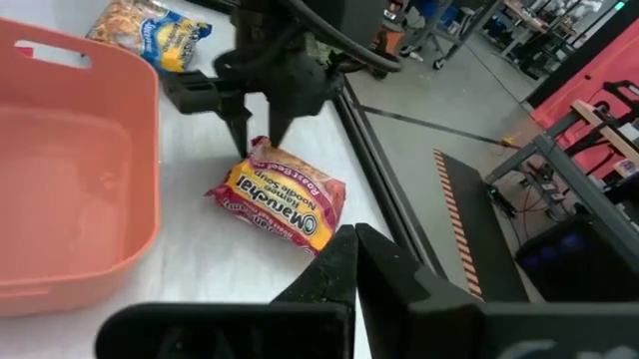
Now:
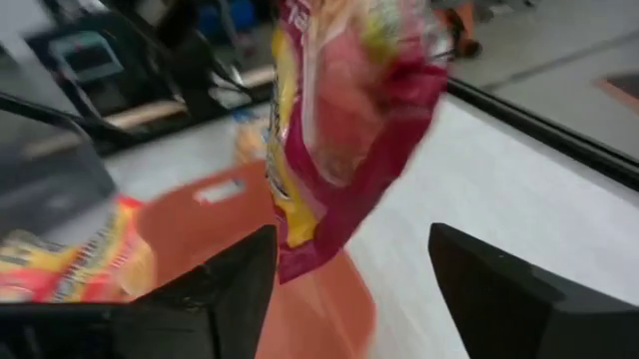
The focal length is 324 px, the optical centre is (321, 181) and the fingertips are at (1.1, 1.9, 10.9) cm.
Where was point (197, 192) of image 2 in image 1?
[22, 39]
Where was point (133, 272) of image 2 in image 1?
out of view
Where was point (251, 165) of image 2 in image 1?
[109, 47]
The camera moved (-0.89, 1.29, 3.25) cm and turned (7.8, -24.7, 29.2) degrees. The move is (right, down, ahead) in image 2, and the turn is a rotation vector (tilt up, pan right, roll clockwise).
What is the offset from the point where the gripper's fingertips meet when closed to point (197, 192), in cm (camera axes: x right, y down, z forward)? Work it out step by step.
Match in image 1: (22, 39)
Lens distortion: small, but there's too little parallax to triangulate reliably
Estimated depth: about 28.8 cm
Right of the camera = (x - centre x) * depth / focal length = (197 - 321) * 28.8 / 324 = -11.0 cm
Down from the camera = (y - centre y) * depth / focal length = (192 - 181) * 28.8 / 324 = 1.0 cm
From the fingertips = (right, down, depth) - fingertips = (-11.0, 1.0, 28.8) - (1.1, 1.9, 10.9) = (-12.1, -0.9, 17.9) cm
Between the fingers? no
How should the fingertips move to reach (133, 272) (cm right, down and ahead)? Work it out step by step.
Match in image 1: out of view, so can't triangulate
Estimated depth: about 28.0 cm
Right of the camera: about -16.4 cm
Down from the camera: about 8.0 cm
From the fingertips = (right, down, depth) - fingertips = (-16.4, 8.0, 28.0) - (1.1, 1.9, 10.9) = (-17.5, 6.1, 17.1) cm
Between the fingers? no
